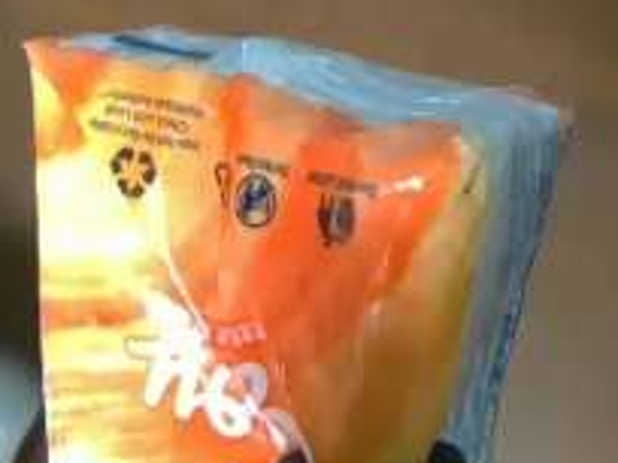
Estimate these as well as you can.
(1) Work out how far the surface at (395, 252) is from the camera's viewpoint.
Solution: 8.4cm.
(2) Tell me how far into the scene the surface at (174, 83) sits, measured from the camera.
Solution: 9.7cm.
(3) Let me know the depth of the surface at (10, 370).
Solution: 30.8cm.
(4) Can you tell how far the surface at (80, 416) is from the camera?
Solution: 11.2cm.
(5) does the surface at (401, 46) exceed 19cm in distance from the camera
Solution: Yes.
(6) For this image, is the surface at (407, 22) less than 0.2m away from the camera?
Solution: No.
